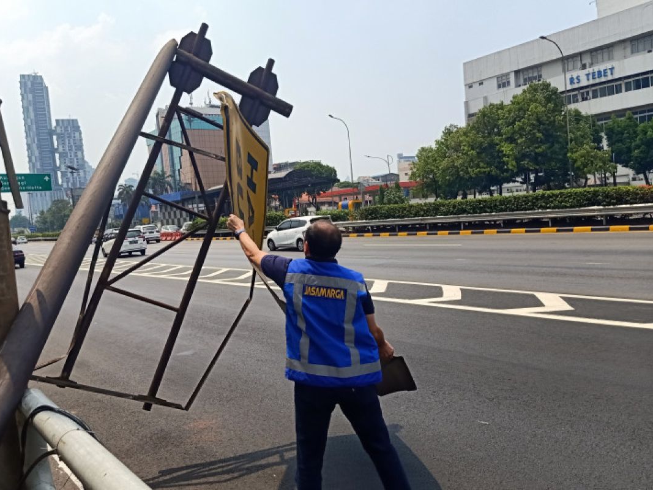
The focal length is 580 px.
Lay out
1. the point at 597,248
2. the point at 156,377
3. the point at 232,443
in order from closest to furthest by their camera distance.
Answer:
the point at 156,377, the point at 232,443, the point at 597,248

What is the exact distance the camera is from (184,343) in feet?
26.1

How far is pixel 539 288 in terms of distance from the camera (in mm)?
9904

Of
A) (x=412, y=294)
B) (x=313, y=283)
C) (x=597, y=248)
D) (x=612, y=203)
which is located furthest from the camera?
(x=612, y=203)

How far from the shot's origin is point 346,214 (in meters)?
36.4

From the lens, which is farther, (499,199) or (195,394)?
(499,199)

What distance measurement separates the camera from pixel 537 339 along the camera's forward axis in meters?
6.64

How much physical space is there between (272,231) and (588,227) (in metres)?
13.4

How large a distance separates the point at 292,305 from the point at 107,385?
4.09 m

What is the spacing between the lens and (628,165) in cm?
6027

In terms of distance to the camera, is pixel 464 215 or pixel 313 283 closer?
pixel 313 283

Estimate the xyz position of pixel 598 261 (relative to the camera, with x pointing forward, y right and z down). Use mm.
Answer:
(12657, 5857, 349)

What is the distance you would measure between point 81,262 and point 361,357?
1.42 metres

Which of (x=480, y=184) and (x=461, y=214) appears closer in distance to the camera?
(x=461, y=214)

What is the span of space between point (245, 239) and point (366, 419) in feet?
4.14

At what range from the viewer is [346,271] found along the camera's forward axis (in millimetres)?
3122

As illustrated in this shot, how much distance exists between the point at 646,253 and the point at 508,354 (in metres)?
8.92

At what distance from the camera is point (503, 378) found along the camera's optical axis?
5.42 metres

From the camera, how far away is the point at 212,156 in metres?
3.87

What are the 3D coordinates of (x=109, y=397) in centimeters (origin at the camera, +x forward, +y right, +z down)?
(594, -223, 157)

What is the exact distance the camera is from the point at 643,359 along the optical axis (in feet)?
18.4

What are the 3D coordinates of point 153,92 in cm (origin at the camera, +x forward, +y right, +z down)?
(303, -90, -80)

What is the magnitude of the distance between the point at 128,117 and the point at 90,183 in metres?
0.44
